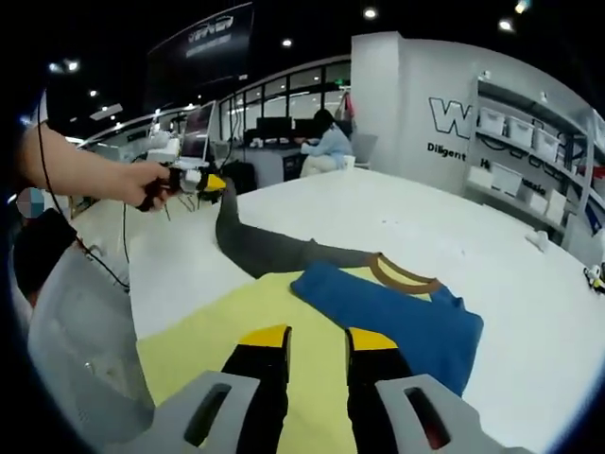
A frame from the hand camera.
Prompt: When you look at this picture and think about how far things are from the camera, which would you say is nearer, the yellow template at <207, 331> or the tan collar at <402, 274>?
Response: the yellow template

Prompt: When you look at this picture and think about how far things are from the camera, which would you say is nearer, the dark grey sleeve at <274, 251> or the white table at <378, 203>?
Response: the dark grey sleeve

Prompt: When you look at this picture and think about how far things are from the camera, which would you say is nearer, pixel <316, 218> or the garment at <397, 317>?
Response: the garment at <397, 317>

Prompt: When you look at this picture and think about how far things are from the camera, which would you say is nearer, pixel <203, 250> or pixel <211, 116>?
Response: pixel <203, 250>

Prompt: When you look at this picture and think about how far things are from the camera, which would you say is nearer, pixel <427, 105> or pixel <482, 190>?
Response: pixel <482, 190>

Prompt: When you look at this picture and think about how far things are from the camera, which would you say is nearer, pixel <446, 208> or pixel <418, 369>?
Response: pixel <418, 369>

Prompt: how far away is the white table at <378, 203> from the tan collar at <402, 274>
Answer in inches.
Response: 14 in

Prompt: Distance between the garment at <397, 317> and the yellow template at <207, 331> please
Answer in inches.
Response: 10 in

